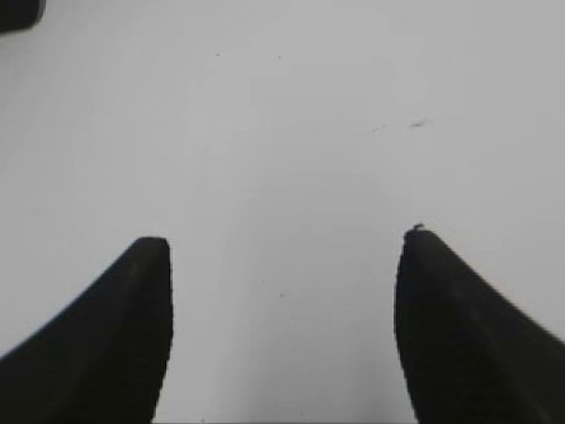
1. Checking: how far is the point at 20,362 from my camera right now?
Around 3.1 inches.
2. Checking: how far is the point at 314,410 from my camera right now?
Around 12.6 inches.
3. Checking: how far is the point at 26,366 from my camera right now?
Around 3.1 inches.
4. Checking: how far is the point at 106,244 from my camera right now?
Around 14.1 inches.
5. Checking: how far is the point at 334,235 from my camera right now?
Around 14.3 inches.
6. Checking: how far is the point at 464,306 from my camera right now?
Around 3.6 inches.
